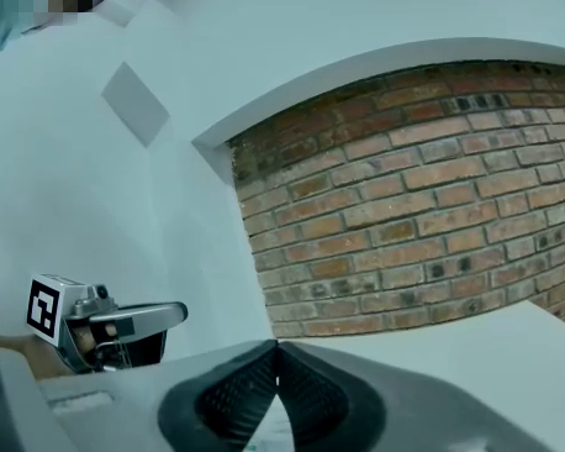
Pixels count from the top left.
Input: Is it more than 0.9 m from the camera to pixel (154, 238)? Reply YES or NO.
Output: NO
Input: How far away does pixel (284, 138) sit from the point where this was shot in m? Digits only.
Output: 0.569
Input: I'd like the distance from the camera to pixel (222, 120). In m, please. Digits only.
Output: 0.475
Input: closer to camera: pixel (189, 269) or pixel (264, 337)?
Output: pixel (189, 269)
Input: What distance is pixel (387, 318) from the camera at in m? Digits only.
Output: 0.444
Input: At what distance from the camera does pixel (355, 332) appear in m? Digits only.
Output: 0.474
Input: Can you estimate how far pixel (284, 138) is from pixel (387, 318) in m? Digits only.
Output: 0.608
Input: Give the 3D distance separating pixel (355, 332) and pixel (189, 269). In m, please. Digits only.
Output: 0.498
